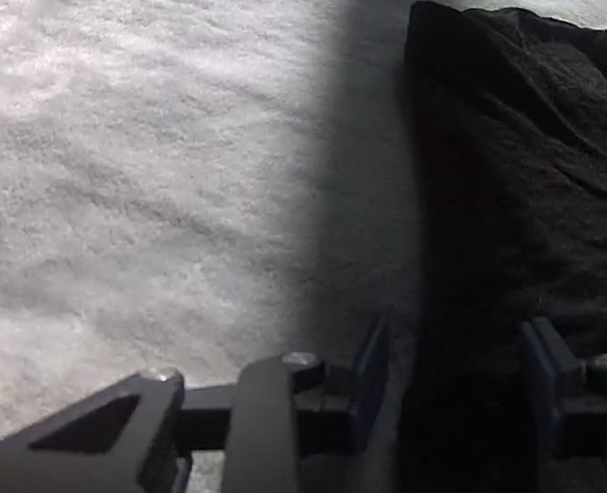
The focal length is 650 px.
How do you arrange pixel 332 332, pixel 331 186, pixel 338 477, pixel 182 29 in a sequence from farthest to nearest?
pixel 182 29, pixel 331 186, pixel 332 332, pixel 338 477

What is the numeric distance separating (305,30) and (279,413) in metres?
0.171

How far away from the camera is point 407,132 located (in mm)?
210

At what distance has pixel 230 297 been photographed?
0.160 meters

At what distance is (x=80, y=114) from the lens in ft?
0.596

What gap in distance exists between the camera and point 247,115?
0.648 ft

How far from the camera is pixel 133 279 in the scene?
15.7cm

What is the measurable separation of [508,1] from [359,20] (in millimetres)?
87

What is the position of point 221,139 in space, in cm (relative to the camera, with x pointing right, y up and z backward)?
(-2.4, 3.1, -18.9)

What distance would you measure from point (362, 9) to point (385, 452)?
0.569 feet

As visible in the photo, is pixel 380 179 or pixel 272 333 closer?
pixel 272 333

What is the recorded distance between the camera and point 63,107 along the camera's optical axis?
0.181 meters

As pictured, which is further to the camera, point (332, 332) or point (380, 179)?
point (380, 179)

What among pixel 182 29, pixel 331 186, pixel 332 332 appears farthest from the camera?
pixel 182 29

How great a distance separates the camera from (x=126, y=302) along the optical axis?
15.2cm

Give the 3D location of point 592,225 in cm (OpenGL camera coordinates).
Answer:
(9.2, 0.6, -19.7)

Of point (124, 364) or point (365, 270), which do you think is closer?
point (124, 364)

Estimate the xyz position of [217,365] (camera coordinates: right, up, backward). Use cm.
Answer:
(-2.0, -2.7, -14.9)

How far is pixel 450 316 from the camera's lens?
165 millimetres

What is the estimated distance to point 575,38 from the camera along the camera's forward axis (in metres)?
0.265

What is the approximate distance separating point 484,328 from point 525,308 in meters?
0.015

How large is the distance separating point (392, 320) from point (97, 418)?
0.093 m

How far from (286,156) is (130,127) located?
0.047 metres
